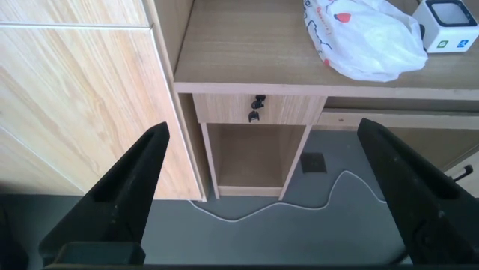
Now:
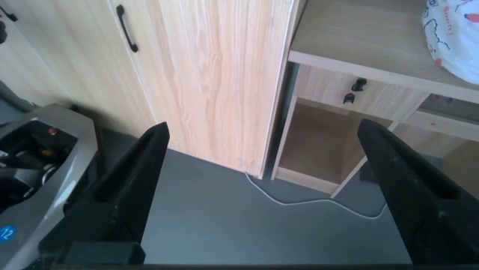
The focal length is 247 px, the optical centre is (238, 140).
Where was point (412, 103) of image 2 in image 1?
[315, 107]
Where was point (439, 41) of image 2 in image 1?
[322, 42]
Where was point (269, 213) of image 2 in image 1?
[222, 235]
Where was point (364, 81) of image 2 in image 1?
[263, 96]
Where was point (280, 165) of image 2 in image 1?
[219, 184]
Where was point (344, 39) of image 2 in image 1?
[232, 55]
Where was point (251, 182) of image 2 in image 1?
[196, 208]
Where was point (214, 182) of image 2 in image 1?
[157, 219]
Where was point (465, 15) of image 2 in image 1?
[334, 15]
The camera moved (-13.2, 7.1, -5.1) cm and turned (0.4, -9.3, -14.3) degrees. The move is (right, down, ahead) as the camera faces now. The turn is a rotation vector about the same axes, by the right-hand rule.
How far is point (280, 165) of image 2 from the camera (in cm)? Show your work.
Match in image 1: (219, 184)
Lens distortion: small
With the camera's turn undone = (219, 184) rotated by (-0.4, 9.3, 14.3) degrees = (248, 185)
Shift in x = 248 - 280 = -32 px
Pixels from centre = 248 - 238 = 10 px
Depth = (focal length × move right - pixels from centre × move ahead) / shift = (247 × (-13.2) - 10 × (-5.1)) / (-32) = (-3260.4 - (-51)) / (-32) = -3209.4 / (-32) = 100.3 cm
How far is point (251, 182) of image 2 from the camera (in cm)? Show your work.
Match in image 1: (196, 208)
Lens distortion: small
With the camera's turn undone = (196, 208) rotated by (-0.4, 9.3, 14.3) degrees = (221, 201)
Shift in x = 221 - 251 = -30 px
Pixels from centre = 221 - 238 = -17 px
Depth = (focal length × move right - pixels from centre × move ahead) / shift = (247 × (-13.2) - (-17) × (-5.1)) / (-30) = (-3260.4 - 86.7) / (-30) = -3347.1 / (-30) = 111.6 cm
